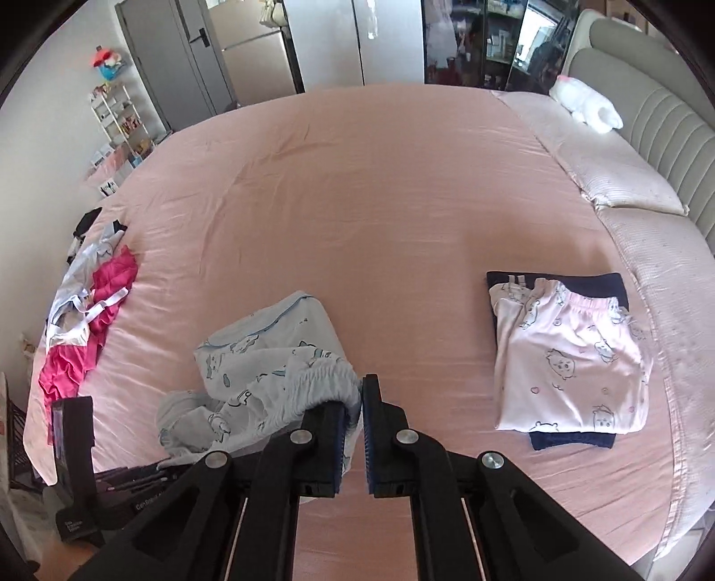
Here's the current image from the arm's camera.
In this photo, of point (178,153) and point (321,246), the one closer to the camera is point (321,246).
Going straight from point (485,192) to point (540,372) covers 333 mm.
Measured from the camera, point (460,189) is 431 mm away.
